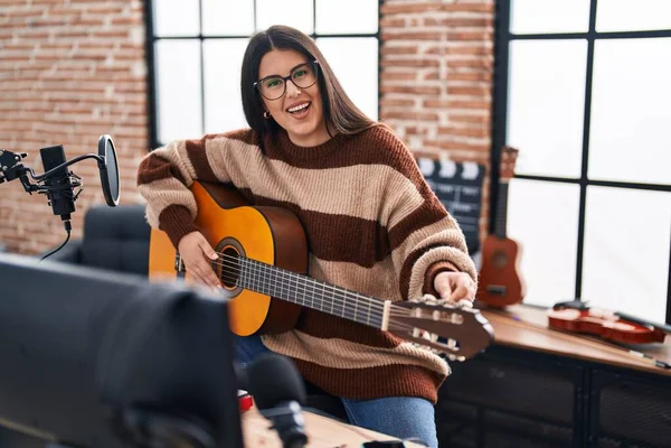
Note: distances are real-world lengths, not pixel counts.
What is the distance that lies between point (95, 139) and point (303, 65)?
2440 millimetres

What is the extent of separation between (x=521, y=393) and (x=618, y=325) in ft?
1.29

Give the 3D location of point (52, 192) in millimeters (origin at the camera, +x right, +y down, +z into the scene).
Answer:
(-587, -66, 1712)

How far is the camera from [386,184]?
76.3 inches

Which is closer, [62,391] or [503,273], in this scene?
[62,391]

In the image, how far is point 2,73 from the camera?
14.5ft

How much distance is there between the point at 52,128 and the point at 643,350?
123 inches

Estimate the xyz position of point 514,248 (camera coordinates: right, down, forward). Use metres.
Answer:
(0.63, 0.08, 2.89)

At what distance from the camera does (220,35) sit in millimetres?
3877

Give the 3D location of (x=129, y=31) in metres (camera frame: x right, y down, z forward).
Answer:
(-1.00, -0.93, 3.99)

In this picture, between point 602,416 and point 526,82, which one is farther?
point 526,82

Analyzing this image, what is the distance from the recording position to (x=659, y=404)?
2498mm

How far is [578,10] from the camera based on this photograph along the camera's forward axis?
2.90 m

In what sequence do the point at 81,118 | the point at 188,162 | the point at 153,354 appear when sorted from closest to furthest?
the point at 153,354
the point at 188,162
the point at 81,118

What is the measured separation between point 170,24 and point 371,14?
1136mm

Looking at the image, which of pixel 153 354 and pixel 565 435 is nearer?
pixel 153 354

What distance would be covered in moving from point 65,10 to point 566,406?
3.07 meters

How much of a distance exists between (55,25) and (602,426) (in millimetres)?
3226

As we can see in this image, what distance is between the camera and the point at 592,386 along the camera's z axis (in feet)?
8.47

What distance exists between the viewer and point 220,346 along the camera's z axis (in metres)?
0.87

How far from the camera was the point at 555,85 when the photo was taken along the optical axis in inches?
118

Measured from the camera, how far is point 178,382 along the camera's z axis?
0.85 meters

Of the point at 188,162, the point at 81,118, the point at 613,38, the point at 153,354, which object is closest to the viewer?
the point at 153,354
